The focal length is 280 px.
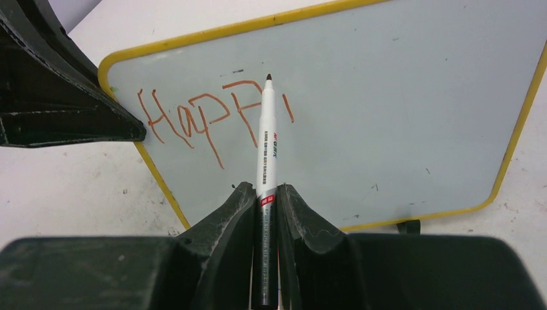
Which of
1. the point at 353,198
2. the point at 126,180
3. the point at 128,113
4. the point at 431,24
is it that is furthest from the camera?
the point at 126,180

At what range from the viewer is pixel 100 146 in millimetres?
416

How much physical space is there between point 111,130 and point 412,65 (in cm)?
21.1

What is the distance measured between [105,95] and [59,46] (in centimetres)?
3.8

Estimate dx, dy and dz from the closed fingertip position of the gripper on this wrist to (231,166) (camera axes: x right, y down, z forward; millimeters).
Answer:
(-30, -9, 82)

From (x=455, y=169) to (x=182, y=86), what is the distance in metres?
0.232

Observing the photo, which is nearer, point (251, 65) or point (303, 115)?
point (251, 65)

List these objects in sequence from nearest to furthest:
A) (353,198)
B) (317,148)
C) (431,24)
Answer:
(431,24) < (317,148) < (353,198)

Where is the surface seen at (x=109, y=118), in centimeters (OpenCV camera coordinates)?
(-11.1, -2.5, 19.1)

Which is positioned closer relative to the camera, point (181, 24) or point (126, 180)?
point (126, 180)

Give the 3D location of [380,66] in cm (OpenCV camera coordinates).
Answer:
(7.2, -5.8, 18.4)

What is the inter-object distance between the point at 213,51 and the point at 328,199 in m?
0.161

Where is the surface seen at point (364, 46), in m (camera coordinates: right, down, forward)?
(0.059, -0.068, 0.176)

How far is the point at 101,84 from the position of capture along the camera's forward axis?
0.612ft

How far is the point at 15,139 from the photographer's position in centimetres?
17.3

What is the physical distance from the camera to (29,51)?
15.2 centimetres

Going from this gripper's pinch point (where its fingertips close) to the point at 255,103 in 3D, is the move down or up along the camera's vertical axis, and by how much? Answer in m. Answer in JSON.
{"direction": "up", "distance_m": 0.054}

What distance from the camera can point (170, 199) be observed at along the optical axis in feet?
0.815

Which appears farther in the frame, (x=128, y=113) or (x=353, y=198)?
(x=353, y=198)

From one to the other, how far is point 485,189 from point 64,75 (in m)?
0.342

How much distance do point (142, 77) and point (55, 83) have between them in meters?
0.049

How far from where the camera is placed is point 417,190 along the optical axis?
25.3 cm

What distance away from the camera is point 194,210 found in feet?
0.849

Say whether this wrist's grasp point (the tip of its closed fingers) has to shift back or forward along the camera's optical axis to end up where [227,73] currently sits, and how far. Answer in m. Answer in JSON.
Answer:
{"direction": "forward", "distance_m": 0.035}

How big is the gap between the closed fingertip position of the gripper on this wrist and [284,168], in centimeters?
8.7

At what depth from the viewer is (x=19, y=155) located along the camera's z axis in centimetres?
43.4

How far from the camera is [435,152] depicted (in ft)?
0.748
